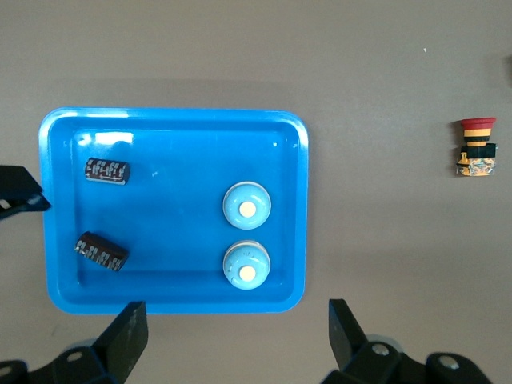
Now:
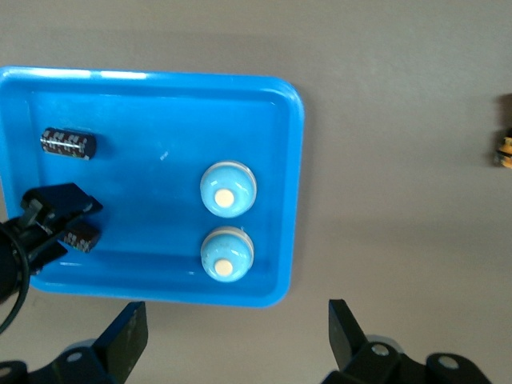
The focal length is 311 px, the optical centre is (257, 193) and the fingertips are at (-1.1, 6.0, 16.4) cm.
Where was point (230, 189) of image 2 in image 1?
[252, 202]
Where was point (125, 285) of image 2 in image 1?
[149, 300]
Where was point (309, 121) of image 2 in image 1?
[311, 145]
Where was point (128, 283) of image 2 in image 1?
[152, 298]
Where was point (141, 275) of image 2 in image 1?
[165, 290]
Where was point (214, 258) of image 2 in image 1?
[238, 265]
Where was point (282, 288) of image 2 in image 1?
[297, 293]
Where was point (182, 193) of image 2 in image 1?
[206, 211]
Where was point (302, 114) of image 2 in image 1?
[306, 138]
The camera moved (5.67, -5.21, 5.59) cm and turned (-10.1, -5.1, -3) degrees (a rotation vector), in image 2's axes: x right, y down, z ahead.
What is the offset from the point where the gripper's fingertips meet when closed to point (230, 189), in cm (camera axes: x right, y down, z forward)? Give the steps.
In image 1: (252, 202)
Lens distortion: small
Without the rotation = (252, 202) rotated by (10.1, 5.1, 3) degrees = (281, 147)
Shift in x = 281 - 230 = 51 px
Pixels from centre = 281 - 257 = 24 px
Depth = (focal length * move right - pixels from centre * move ahead) / shift = (311 * 5.67 - 24 * 5.59) / 51 = (1763.37 - 134.16) / 51 = 1629.21 / 51 = 31.9 cm
Right of the camera = (x - centre x) * depth / focal length = (230 - 257) * 31.9 / 311 = -2.8 cm
Down from the camera = (y - centre y) * depth / focal length = (189 - 193) * 31.9 / 311 = -0.4 cm
Offset = (right, down, depth) - fingertips = (-2.8, -0.4, 31.9) - (-1.1, 6.0, 16.4) = (-1.7, -6.4, 15.5) cm
Would the fingertips close on that exact spot? no
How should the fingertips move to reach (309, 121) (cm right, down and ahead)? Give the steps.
In image 1: (311, 145)
Lens distortion: small
Without the rotation = (311, 145) rotated by (10.1, 5.1, 3) degrees = (347, 89)
Shift in x = 347 - 309 = 38 px
Pixels from centre = 347 - 257 = 90 px
Depth = (focal length * move right - pixels from centre * move ahead) / shift = (311 * 5.67 - 90 * 5.59) / 38 = (1763.37 - 503.1) / 38 = 1260.27 / 38 = 33.2 cm
Right of the camera = (x - centre x) * depth / focal length = (309 - 257) * 33.2 / 311 = 5.6 cm
Down from the camera = (y - centre y) * depth / focal length = (121 - 193) * 33.2 / 311 = -7.7 cm
Offset = (right, down, depth) - fingertips = (5.6, -7.7, 33.2) - (-1.1, 6.0, 16.4) = (6.7, -13.7, 16.8) cm
Would the fingertips close on that exact spot? no
